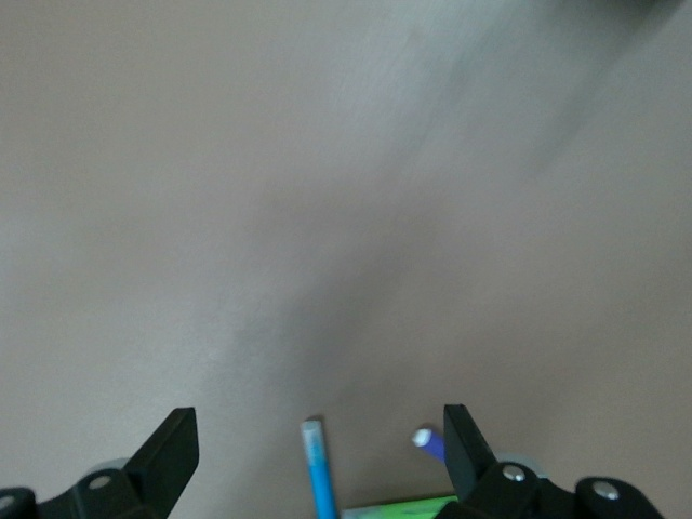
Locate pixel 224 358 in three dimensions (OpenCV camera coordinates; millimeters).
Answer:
(-101, 79, 340)

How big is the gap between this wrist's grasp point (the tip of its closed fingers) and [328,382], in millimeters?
180

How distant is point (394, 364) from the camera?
332 mm

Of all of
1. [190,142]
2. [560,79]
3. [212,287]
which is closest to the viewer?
[560,79]

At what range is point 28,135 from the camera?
30.3 centimetres

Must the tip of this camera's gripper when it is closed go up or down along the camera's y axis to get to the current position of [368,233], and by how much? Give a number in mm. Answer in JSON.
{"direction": "up", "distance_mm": 80}

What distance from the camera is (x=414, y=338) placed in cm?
32.6

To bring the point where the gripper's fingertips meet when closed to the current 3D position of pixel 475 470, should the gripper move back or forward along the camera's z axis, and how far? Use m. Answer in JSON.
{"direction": "back", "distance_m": 0.051}

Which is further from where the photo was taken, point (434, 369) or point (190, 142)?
point (434, 369)

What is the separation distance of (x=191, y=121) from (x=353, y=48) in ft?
0.403

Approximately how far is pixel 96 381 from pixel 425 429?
11.04 inches

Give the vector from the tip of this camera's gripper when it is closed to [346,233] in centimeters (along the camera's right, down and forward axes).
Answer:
(0.9, -8.0, 14.4)

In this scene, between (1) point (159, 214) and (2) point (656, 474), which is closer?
(1) point (159, 214)

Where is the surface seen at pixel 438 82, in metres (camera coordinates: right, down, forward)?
(0.060, -0.119, 0.278)

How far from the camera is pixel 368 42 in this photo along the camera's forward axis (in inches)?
10.82

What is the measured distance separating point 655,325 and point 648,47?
19.6cm

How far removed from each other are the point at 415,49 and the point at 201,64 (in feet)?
0.476

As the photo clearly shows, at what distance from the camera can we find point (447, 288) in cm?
31.4

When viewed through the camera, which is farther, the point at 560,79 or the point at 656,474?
the point at 656,474

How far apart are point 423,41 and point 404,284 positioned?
167 millimetres

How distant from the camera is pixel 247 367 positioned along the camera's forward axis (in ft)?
1.119

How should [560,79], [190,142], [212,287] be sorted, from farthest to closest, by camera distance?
1. [212,287]
2. [190,142]
3. [560,79]

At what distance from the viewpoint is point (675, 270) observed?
300 millimetres

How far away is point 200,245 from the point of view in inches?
12.48

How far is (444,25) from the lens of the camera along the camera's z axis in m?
0.269

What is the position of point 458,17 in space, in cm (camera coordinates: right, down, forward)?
(7.1, -15.7, 26.8)

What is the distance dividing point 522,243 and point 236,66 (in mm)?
236
